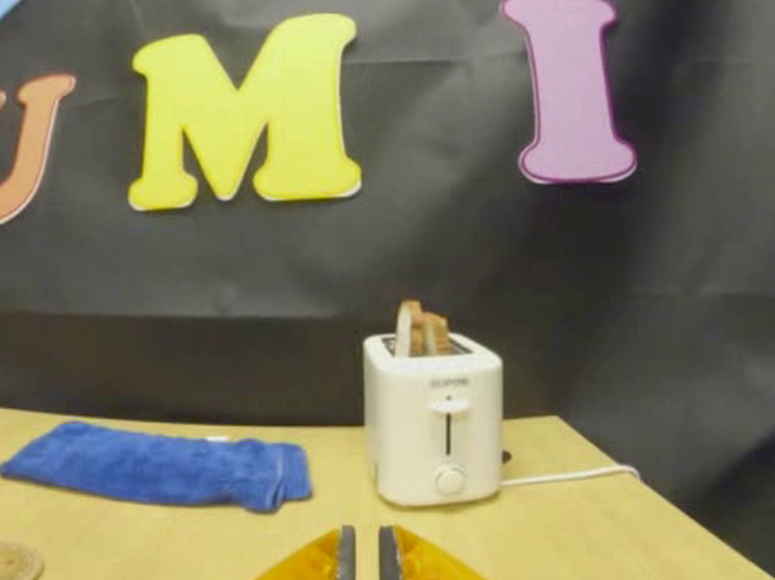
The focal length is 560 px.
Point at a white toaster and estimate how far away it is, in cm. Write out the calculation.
Position in the image: (431, 390)
Endpoints: (364, 420), (500, 417)
Size in the image = √((500 - 364)² + (420 - 417)²) = 136 px
Physical size ≈ 13.0 cm
Distance = focal length · physical size / size in the image = 560 · 13.0 / 136 = 53.5 cm
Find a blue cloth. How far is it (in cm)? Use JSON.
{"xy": [142, 467], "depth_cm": 60.8}
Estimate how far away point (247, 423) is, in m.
0.841
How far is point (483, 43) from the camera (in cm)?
67.3
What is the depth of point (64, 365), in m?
0.859
